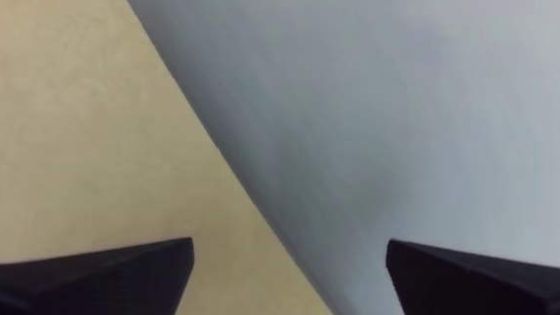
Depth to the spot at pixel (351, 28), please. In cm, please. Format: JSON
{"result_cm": 24.8}
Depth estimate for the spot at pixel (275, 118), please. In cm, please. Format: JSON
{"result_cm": 35.7}
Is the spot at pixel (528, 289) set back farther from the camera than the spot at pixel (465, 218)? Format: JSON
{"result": false}
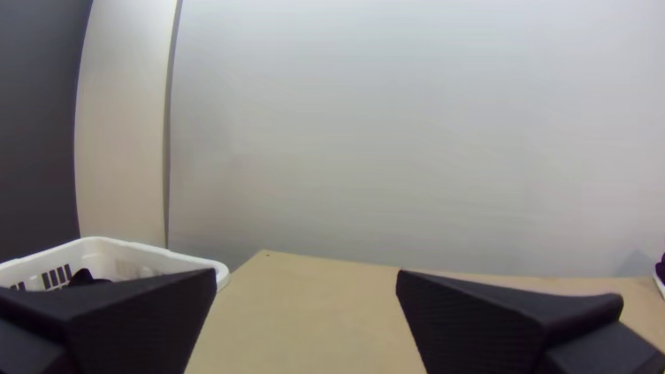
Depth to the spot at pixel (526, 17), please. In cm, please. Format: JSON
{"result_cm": 53.4}
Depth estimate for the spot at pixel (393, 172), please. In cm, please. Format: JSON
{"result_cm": 65.6}
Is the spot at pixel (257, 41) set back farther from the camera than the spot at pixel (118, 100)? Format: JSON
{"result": false}
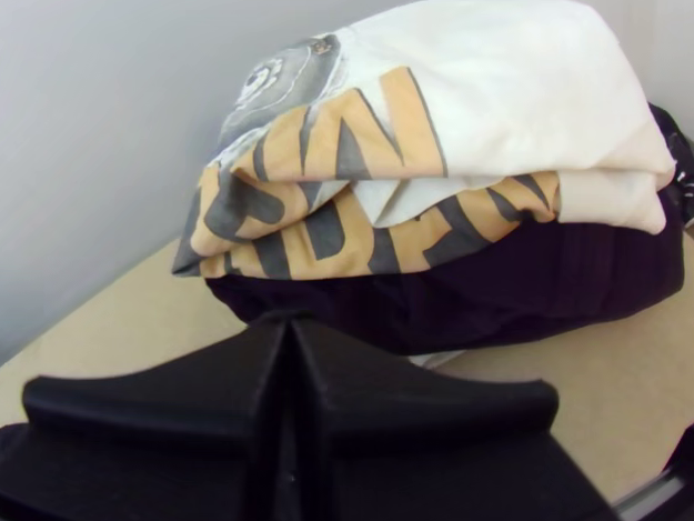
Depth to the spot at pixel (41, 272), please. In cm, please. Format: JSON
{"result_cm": 43.4}
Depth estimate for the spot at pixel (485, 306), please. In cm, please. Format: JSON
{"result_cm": 19.8}
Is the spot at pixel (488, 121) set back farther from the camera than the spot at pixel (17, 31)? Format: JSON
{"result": false}
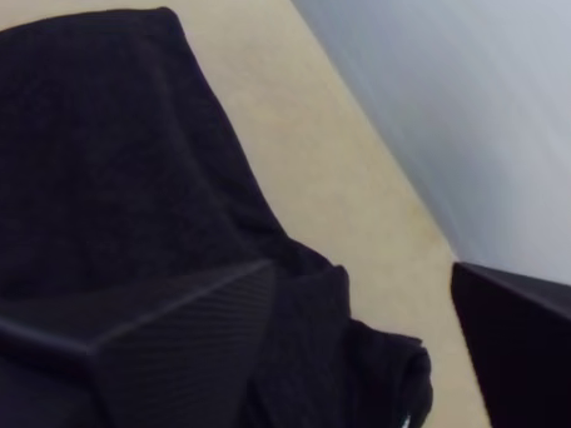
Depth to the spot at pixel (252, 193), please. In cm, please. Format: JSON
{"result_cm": 27.7}
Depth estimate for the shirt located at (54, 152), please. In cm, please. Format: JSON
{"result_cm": 22.7}
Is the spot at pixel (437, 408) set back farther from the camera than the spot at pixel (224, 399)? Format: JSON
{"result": true}
